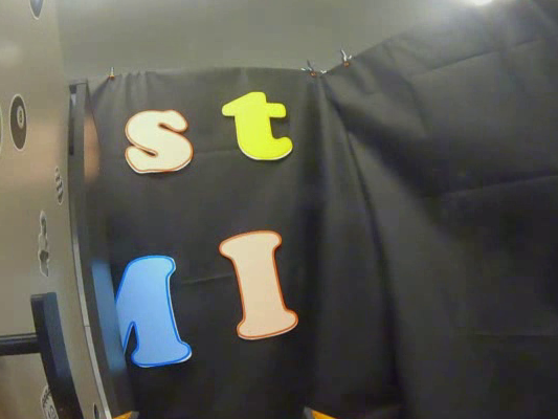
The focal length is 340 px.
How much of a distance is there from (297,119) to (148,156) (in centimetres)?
47.2

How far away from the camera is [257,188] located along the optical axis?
3.167 feet

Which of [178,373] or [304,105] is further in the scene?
[304,105]

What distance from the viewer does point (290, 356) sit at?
2.798 feet

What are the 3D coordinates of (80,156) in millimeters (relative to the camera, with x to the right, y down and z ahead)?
(-266, -98, 416)

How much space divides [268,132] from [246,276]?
49.8 cm

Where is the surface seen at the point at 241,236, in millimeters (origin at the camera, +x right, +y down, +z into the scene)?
(-100, 81, 914)

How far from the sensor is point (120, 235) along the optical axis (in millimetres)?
836

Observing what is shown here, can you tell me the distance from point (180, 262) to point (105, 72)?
846 mm

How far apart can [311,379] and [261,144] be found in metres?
0.797

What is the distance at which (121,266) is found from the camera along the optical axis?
2.668 feet

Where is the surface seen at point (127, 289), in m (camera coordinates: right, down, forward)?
(-0.387, 0.225, 0.793)

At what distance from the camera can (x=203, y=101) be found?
1013mm

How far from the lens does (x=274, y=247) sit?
3.031 ft

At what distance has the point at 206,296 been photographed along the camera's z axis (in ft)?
2.774

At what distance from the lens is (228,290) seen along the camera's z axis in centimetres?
86.4

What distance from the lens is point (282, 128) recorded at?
1.048 metres

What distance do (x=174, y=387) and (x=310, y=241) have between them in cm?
59.4

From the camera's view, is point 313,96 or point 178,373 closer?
point 178,373

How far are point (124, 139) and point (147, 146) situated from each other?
75 mm
